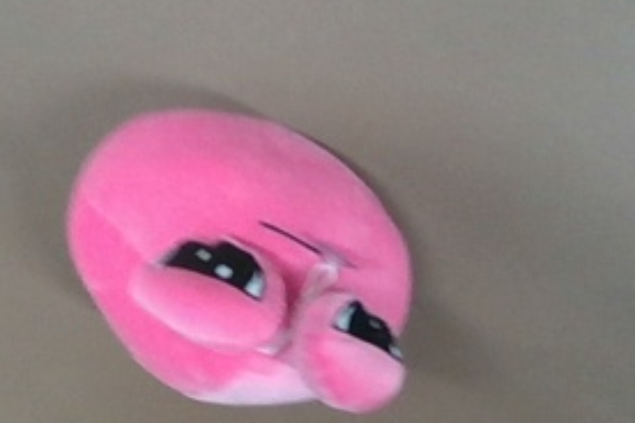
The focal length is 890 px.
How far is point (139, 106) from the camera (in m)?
0.505
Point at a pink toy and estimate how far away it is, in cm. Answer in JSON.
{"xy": [240, 260], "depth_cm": 37.6}
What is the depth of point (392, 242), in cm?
46.9
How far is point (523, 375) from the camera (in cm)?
56.1
